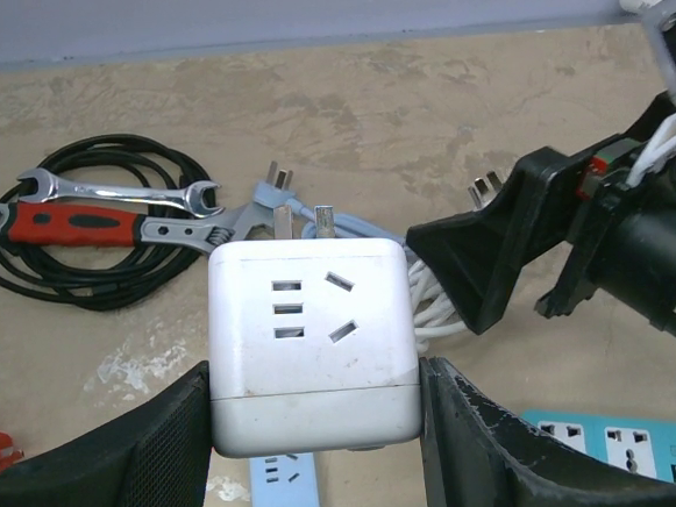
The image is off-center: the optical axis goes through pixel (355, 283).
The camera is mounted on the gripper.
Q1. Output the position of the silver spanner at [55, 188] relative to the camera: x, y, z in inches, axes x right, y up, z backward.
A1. (-10.0, 3.2, -16.5)

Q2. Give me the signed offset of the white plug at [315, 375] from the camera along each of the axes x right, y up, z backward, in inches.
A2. (-0.4, -0.9, -5.0)

